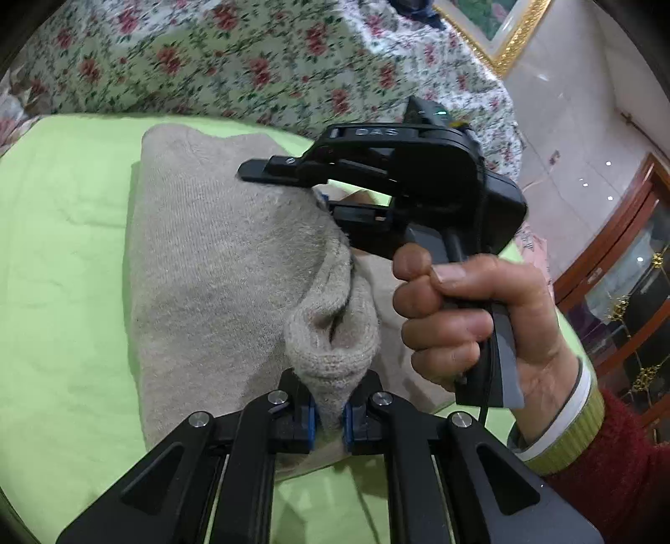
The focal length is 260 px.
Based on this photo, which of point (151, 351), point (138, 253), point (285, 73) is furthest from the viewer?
point (285, 73)

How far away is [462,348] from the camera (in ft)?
0.366

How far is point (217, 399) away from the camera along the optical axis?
0.367 feet

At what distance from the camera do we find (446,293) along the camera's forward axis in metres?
0.113

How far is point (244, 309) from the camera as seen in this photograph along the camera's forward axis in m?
0.127

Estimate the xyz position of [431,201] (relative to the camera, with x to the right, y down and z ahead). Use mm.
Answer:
(52, -42, 125)

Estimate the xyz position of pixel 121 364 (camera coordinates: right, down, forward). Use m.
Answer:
(-0.142, 0.056, 0.126)

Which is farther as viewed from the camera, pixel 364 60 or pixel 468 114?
pixel 468 114

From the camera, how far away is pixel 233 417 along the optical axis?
0.070 meters

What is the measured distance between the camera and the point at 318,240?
5.69 inches

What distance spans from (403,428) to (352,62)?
0.454m

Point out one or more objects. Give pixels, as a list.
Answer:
- green sheet [59, 260]
- flower blanket [235, 63]

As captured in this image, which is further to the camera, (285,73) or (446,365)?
(285,73)

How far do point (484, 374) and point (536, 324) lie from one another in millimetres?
40

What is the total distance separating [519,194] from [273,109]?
1.212ft

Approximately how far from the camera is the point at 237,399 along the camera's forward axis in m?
0.116

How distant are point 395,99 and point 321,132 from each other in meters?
0.156

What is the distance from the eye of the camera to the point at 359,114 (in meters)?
0.386
